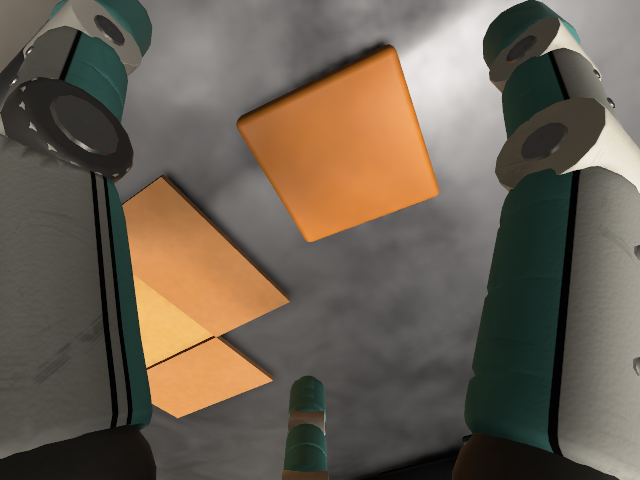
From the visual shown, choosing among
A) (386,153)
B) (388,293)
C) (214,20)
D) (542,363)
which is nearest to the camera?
(542,363)

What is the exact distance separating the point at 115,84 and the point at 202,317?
180mm

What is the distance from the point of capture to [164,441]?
1.132 feet

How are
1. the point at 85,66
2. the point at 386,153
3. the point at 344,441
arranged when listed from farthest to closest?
the point at 344,441 → the point at 386,153 → the point at 85,66

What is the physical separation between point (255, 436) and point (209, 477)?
110 millimetres

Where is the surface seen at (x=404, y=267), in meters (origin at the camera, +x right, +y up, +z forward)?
(0.048, -0.016, 0.213)

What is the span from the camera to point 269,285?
0.702 ft

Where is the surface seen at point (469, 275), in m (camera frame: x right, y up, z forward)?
(0.087, -0.021, 0.216)

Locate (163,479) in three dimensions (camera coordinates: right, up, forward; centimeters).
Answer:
(-16.8, -25.7, 39.8)

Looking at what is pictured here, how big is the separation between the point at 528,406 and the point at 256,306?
19.5 centimetres

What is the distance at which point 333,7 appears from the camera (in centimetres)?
13.6

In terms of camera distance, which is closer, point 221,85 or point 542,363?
point 542,363

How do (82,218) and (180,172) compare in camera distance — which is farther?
(180,172)

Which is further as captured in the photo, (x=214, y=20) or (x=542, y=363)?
(x=214, y=20)

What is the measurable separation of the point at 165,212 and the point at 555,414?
0.180 m

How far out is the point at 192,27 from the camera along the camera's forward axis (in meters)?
0.140

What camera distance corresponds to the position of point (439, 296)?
227 mm

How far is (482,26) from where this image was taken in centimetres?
13.9

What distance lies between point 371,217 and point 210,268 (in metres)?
0.094

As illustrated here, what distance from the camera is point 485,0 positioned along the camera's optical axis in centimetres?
13.4

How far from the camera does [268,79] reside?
0.151m

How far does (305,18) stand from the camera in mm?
138
